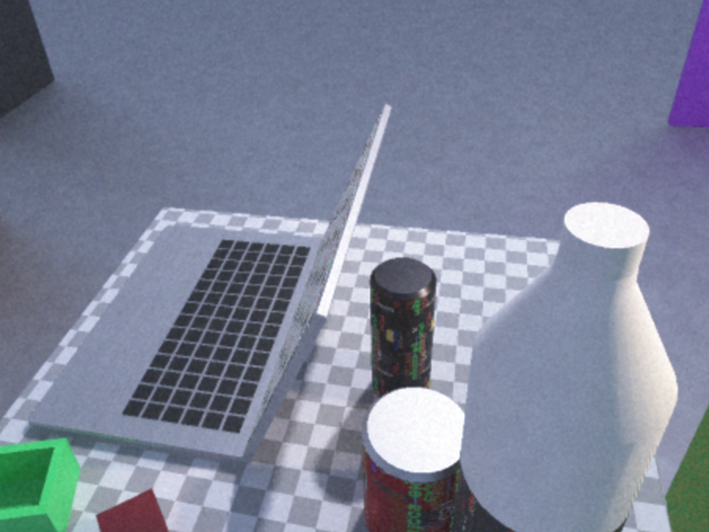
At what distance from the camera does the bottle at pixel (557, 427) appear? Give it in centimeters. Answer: 26.3 cm
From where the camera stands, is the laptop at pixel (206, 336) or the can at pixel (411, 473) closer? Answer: The can
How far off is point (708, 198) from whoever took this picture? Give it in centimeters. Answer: 200.8 cm
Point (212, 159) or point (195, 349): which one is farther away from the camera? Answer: Point (212, 159)
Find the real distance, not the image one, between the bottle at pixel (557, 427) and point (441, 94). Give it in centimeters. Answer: 256.7 cm
